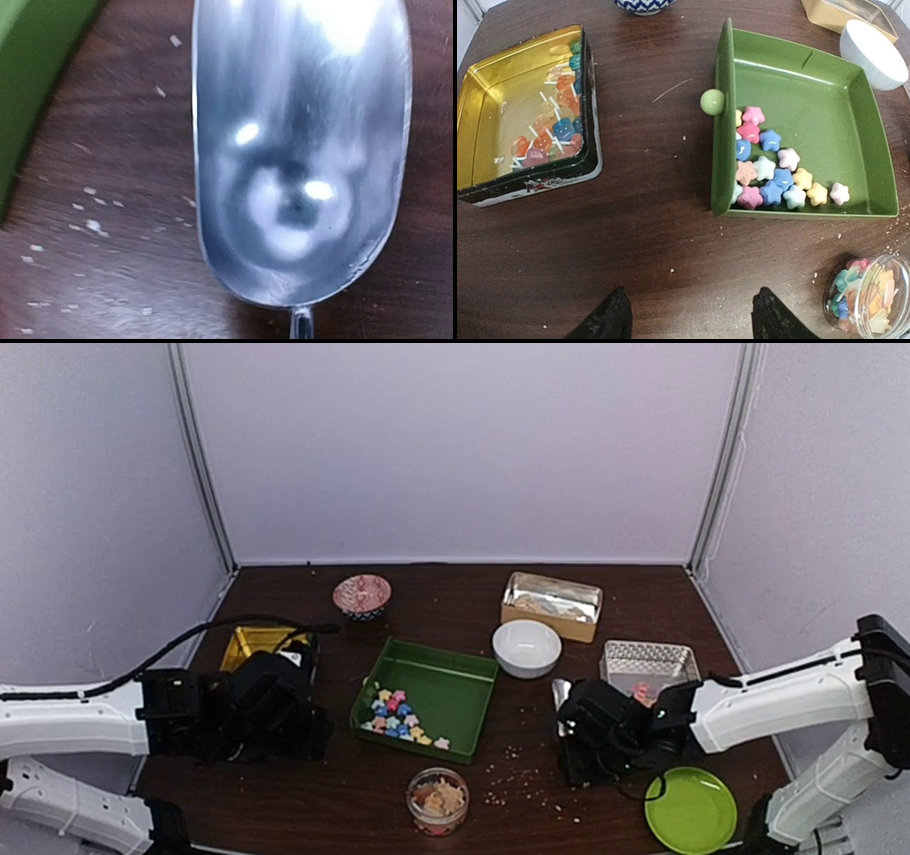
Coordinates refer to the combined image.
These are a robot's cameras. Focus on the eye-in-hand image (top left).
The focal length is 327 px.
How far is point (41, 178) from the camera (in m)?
0.138
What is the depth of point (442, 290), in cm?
10.9
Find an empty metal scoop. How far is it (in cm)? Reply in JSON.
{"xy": [300, 118], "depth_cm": 11.3}
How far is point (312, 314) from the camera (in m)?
0.115
